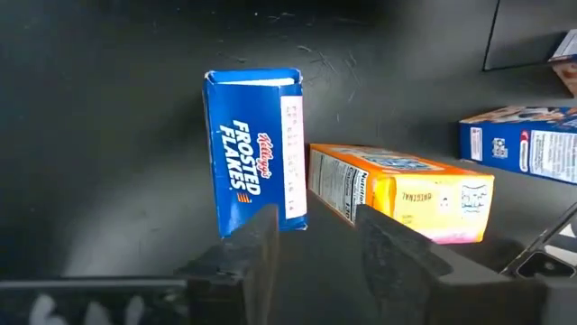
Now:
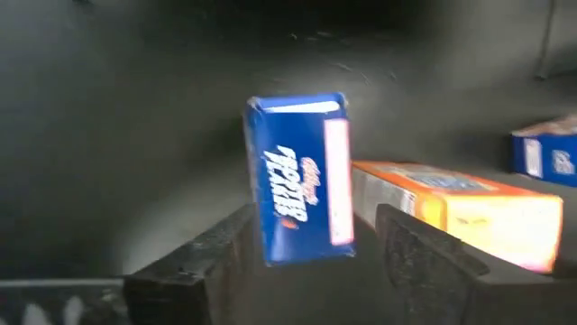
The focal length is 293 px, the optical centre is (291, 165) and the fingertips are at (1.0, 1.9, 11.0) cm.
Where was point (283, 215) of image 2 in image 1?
[236, 189]
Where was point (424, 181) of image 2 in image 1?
[377, 162]
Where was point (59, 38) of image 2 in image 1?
out of view
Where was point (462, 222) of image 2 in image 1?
[408, 197]
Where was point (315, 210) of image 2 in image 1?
[268, 183]
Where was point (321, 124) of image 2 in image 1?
[276, 99]
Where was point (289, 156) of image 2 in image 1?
[244, 130]
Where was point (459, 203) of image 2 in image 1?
[407, 180]
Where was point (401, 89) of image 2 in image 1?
[362, 75]
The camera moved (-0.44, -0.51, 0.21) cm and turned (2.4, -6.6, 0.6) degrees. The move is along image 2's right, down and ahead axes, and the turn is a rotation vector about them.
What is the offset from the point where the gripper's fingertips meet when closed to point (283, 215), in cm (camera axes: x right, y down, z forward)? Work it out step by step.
Match in image 1: (236, 189)
Lens distortion: small
With the camera's turn undone = (236, 189) rotated by (-2.4, 6.6, -0.6) degrees = (271, 201)
Disparity in y = 201 − 215 = -14 px
Pixels from centre = 201 − 165 = 36 px
Depth = (focal length × move down − pixels from centre × move ahead) / disparity = (293 × (-0.51) − 36 × 0.21) / (-14) = (-149.43 − 7.56) / (-14) = -156.99 / (-14) = 11.2 cm
Right of the camera = (x − centre x) × depth / focal length = (283 − 291) × 11.2 / 293 = -0.3 cm
Down from the camera = (y − centre y) × depth / focal length = (215 − 165) × 11.2 / 293 = 1.9 cm
From the fingertips = (right, down, depth) − fingertips = (-0.3, 1.9, 11.2) − (1.0, 1.9, 11.0) = (-1.3, 0.0, 0.2) cm
Between the fingers? yes
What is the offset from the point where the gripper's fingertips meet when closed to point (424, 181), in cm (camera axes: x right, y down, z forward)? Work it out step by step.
Match in image 1: (377, 162)
Lens distortion: small
With the camera's turn undone = (377, 162) rotated by (-2.4, 6.6, -0.6) degrees = (415, 173)
Disparity in x = 415 − 424 = -9 px, too small to triangulate
Depth ≈ 17.5 cm
Right of the camera = (x − centre x) × depth / focal length = (424 − 291) × 17.5 / 293 = 7.9 cm
Down from the camera = (y − centre y) × depth / focal length = (181 − 165) × 17.5 / 293 = 1.0 cm
From the fingertips = (right, down, depth) − fingertips = (7.9, 1.0, 17.5) − (1.0, 1.9, 11.0) = (6.9, -0.9, 6.5) cm
Between the fingers? no
